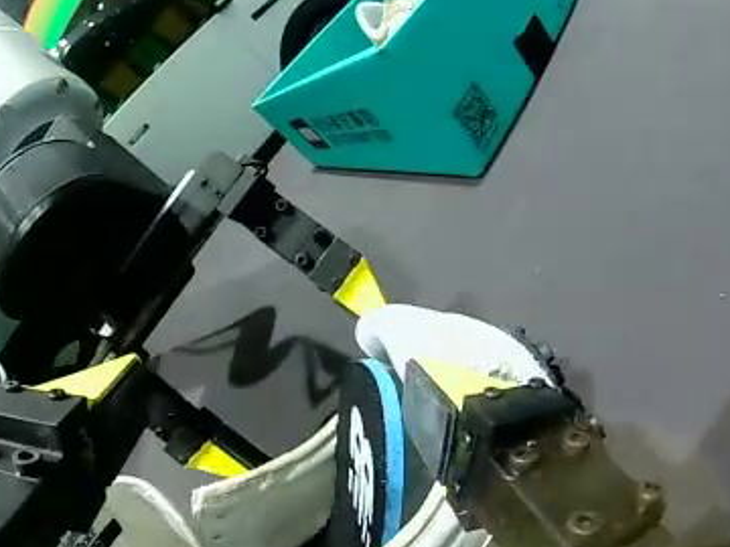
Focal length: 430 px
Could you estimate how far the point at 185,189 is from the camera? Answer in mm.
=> I'd estimate 162 millimeters.
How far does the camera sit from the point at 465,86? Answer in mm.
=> Somewhere near 321 millimeters.
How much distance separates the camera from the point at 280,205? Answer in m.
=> Its depth is about 0.174 meters.
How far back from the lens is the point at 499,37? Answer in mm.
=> Its depth is about 331 millimeters.
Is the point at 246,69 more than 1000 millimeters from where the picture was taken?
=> yes
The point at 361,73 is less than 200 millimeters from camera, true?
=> no
